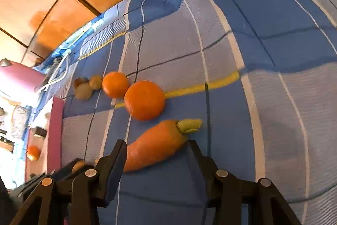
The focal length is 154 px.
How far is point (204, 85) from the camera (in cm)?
14.5
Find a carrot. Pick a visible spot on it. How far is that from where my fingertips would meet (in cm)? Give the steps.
Where the fingertips would meet: at (157, 144), depth ≈ 12.9 cm
Carrot: at (156, 146), depth ≈ 11.9 cm
Forward = object depth - fingertip depth = 11.9 - 12.9 = -1.0 cm
Right of the fingertips ≈ -0.1 cm
Down from the fingertips ≈ -0.1 cm
Straight-line distance = √(forward² + right² + down²) = √((-1.0)² + (-0.1)² + (-0.1)²) = 1.0 cm
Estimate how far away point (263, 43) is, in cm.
12.4
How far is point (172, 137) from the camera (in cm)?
11.4
